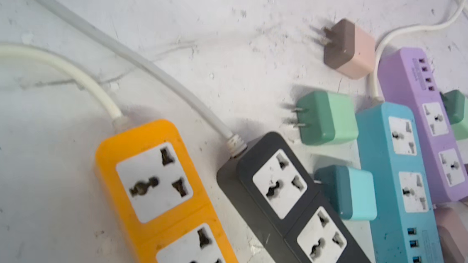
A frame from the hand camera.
When swapping the green plug near x=326, y=109 and the blue power strip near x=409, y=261, which object travels toward the left of the frame: the green plug near x=326, y=109 or the blue power strip?
=> the blue power strip
A vertical line sweeps across the photo from left to right. Which does it reach last, the green plug near x=326, y=109 or the blue power strip?
=> the blue power strip
If a banner gradually covered the image from the top down, which of the blue power strip or the green plug near x=326, y=109 would be hidden first?
=> the green plug
In which direction, right or left, would the cyan plug near x=348, y=187 travel across the frame if it were brought toward the middle?
=> left
